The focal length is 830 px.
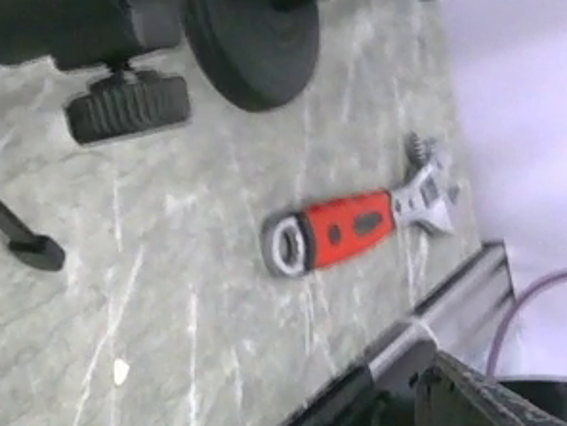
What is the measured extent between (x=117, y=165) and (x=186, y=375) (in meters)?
0.101

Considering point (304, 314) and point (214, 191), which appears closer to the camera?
point (214, 191)

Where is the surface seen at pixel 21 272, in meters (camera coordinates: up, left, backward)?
(-0.022, 0.098, -0.301)

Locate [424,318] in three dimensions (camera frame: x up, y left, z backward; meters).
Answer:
(-0.075, -0.099, -0.589)

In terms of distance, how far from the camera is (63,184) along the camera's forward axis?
322mm

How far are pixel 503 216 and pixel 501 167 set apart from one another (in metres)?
0.044

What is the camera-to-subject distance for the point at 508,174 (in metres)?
0.719

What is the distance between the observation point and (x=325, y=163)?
0.494 m

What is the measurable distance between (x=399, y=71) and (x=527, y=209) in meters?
0.200

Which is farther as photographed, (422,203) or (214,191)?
(422,203)

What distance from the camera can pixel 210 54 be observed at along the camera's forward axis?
398 mm

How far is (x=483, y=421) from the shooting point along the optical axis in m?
0.108

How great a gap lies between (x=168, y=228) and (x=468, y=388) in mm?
266

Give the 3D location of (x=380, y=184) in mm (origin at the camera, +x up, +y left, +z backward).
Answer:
(18, -63, -552)

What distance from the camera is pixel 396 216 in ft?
1.796

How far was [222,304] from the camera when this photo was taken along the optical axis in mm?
399

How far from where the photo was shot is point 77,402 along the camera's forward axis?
31.6cm

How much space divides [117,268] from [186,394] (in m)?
0.070

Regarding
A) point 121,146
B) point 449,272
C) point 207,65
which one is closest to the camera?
point 121,146

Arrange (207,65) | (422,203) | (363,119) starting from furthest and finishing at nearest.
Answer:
(422,203)
(363,119)
(207,65)

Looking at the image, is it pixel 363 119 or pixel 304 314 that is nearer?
pixel 304 314

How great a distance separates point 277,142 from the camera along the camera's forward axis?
45.4cm

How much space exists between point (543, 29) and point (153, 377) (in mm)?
465
